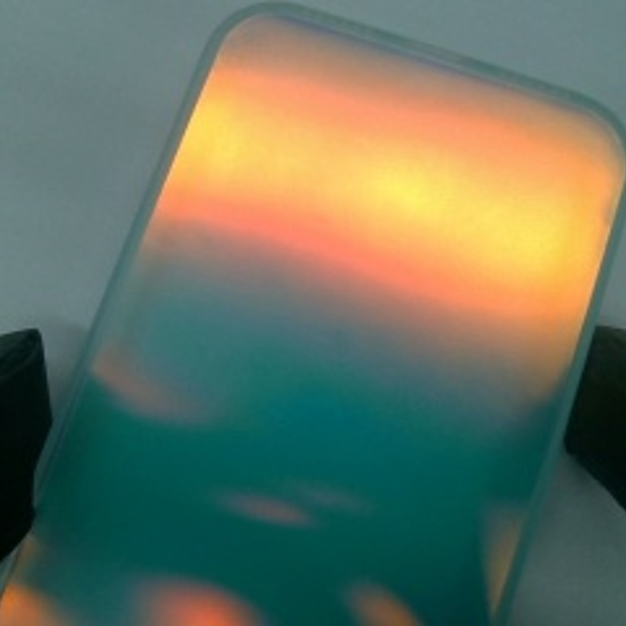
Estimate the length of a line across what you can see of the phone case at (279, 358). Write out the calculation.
True size ≈ 7.3 cm
Edge pixels: (101, 303), (557, 444)
Size in the image = √((557 − 101)² + (444 − 303)²) = 477 px
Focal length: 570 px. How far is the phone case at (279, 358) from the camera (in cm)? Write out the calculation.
Distance = focal length × true size ÷ size in the image = 570 × 7.3 ÷ 477 = 8.7 cm
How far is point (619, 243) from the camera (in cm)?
9.1
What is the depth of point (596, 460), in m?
0.083
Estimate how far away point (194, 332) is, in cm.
8.7
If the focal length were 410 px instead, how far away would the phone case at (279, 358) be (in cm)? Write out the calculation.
Distance = focal length × true size ÷ size in the image = 410 × 7.3 ÷ 477 = 6.3 cm
